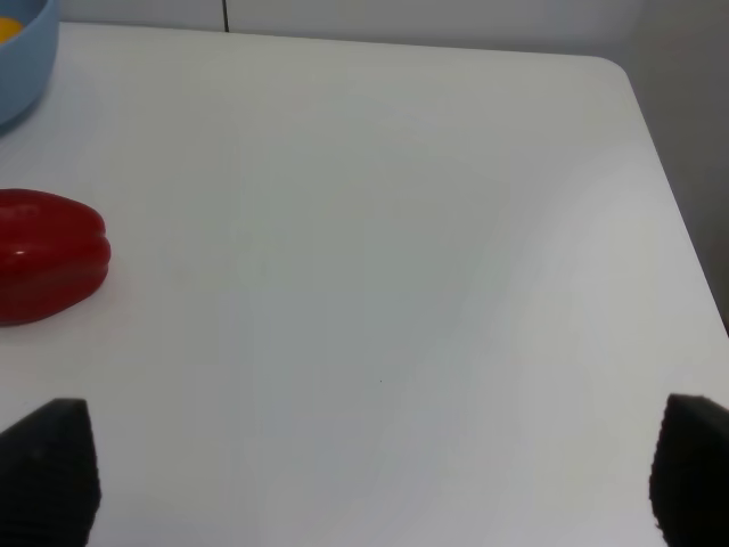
- In this image, which is closer: point column 483, row 242 or point column 613, row 401?
- Point column 613, row 401.
- How far away from the viewer does point column 344, row 219 sit?
- 528 millimeters.
- How far is point column 486, row 256 from me, looking through this camera?
- 513 millimeters.
